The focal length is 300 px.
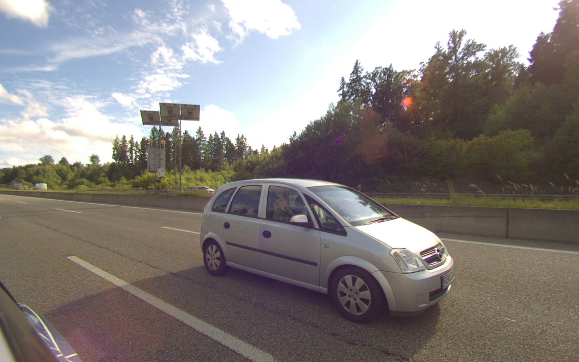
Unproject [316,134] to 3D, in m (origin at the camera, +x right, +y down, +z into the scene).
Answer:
(3.77, -5.26, 35.72)

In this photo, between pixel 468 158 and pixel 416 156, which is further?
pixel 416 156

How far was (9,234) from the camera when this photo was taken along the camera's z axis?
9.59 meters

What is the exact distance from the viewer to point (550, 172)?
25.8 m

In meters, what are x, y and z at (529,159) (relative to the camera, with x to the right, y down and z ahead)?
(23.21, -1.86, 28.55)

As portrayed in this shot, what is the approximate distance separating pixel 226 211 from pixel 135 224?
8.59 meters

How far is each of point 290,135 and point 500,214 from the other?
34.2 m

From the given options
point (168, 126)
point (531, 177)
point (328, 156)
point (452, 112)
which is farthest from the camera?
point (452, 112)

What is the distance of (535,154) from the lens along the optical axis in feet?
91.9

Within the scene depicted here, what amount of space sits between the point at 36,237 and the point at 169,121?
657 inches

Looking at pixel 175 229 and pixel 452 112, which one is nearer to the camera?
pixel 175 229

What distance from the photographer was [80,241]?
27.2 feet

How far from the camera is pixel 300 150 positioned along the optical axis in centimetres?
4229

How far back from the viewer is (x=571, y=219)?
7.40 m

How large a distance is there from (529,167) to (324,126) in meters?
20.9

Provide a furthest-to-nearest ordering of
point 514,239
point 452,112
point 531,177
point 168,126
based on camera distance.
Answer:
point 452,112
point 531,177
point 168,126
point 514,239

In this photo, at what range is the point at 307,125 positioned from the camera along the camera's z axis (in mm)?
40871

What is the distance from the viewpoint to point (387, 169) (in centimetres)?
3563

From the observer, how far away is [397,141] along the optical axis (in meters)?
34.8

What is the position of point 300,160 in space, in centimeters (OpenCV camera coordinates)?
(201, -260, 4007)

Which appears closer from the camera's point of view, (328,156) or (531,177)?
(531,177)

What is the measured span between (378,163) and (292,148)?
11.5 m

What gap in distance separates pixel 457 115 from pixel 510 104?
1497 centimetres
